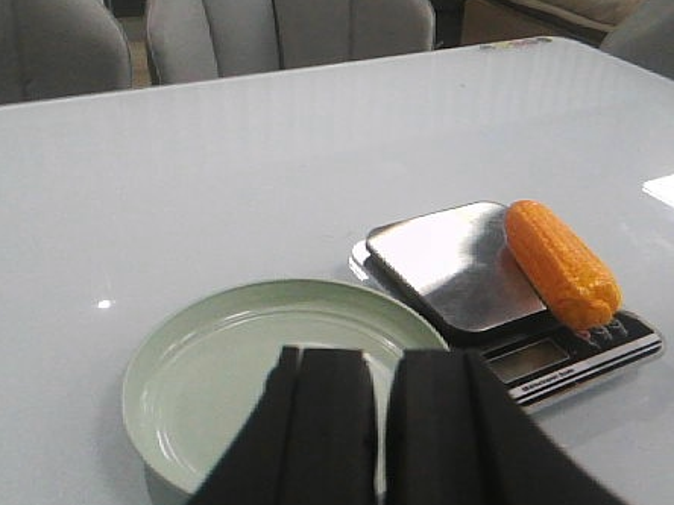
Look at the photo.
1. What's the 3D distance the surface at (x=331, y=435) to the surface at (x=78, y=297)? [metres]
about 0.51 meters
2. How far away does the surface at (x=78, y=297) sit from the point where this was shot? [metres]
about 0.56 meters
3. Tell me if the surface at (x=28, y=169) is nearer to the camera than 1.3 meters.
yes
